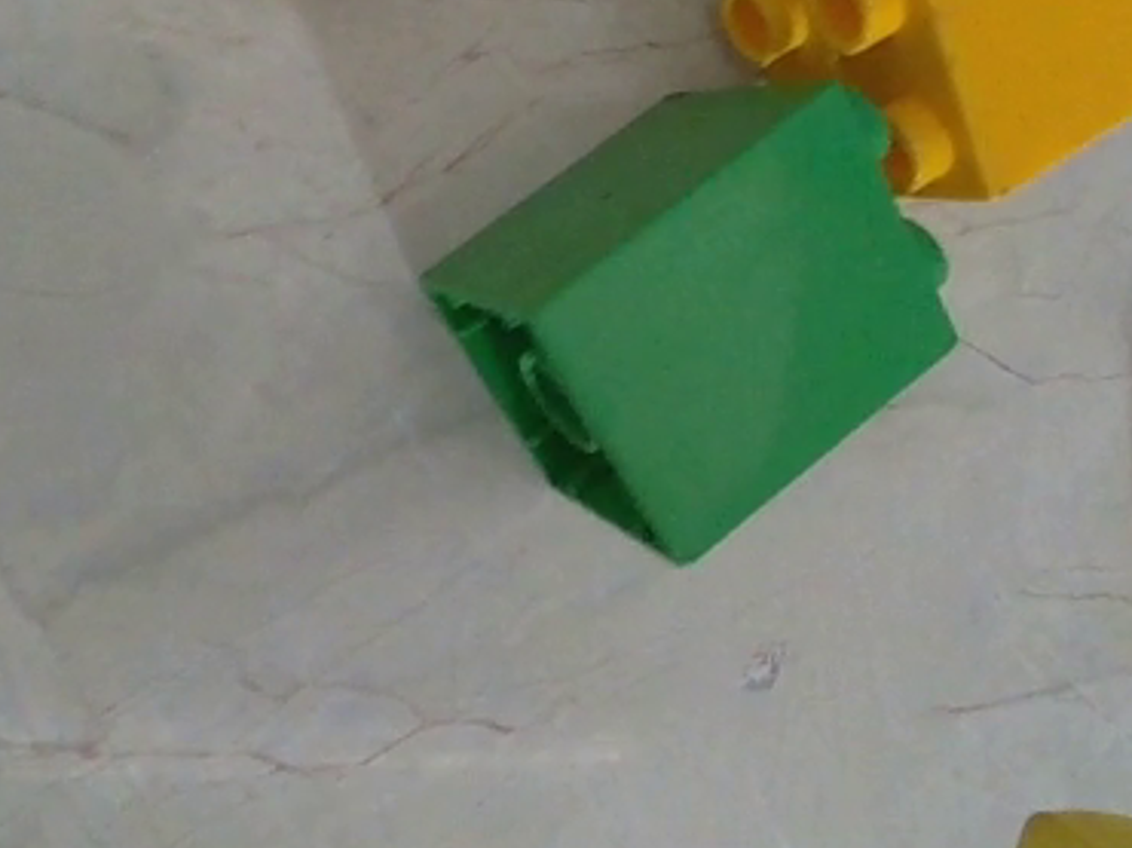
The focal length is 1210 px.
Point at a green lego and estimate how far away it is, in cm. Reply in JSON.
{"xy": [708, 301], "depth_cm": 11.3}
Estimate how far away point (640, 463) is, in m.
0.114
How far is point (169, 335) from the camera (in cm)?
12.9
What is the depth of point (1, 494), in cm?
12.6
